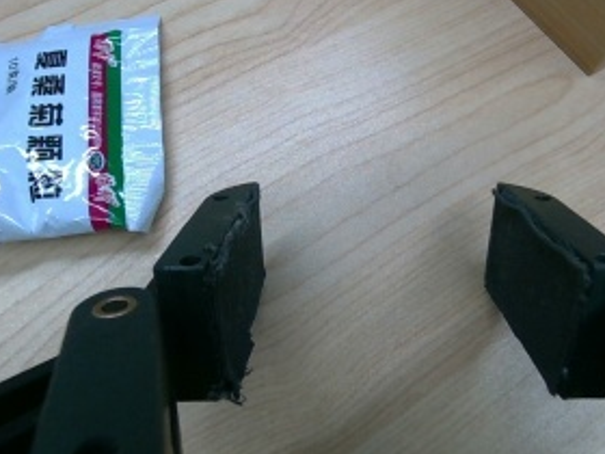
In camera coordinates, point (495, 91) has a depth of 12.3 cm.
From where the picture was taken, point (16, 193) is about 10.9 cm away.
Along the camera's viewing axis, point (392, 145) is 11.9 cm out.
